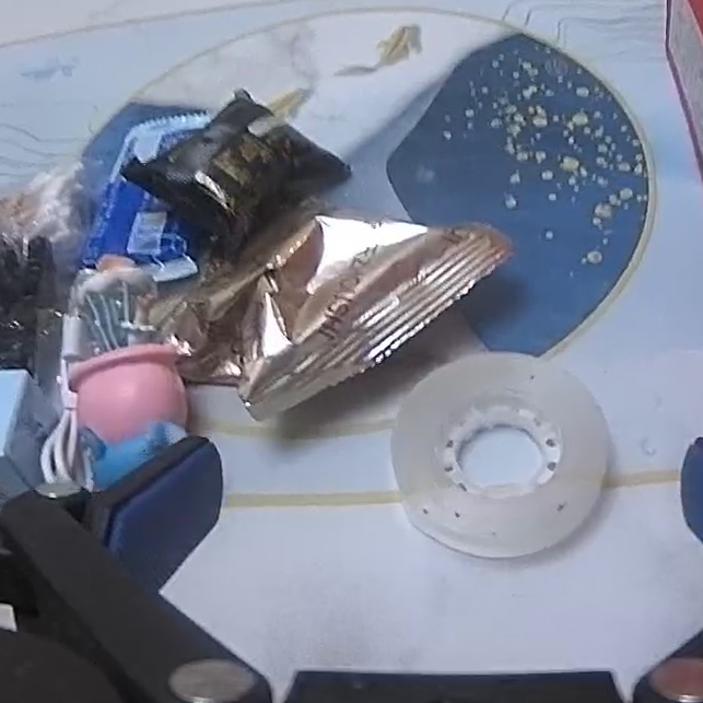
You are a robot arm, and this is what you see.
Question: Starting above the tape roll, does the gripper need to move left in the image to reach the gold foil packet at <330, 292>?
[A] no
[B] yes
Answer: B

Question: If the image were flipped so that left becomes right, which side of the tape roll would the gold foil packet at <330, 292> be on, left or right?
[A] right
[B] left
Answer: A

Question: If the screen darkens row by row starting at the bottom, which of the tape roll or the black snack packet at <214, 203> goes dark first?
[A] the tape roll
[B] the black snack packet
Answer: A

